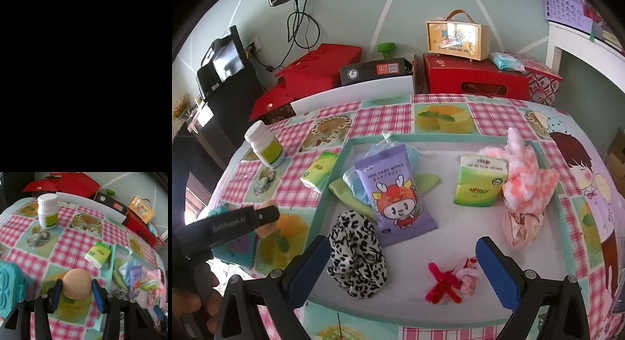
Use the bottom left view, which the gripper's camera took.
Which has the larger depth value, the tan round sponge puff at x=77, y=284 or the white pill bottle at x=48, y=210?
white pill bottle
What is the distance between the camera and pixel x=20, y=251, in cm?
15.7
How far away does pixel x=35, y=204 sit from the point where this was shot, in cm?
25.5
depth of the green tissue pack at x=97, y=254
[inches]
7.4
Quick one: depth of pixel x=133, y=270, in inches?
6.6
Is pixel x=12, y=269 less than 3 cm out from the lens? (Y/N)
N
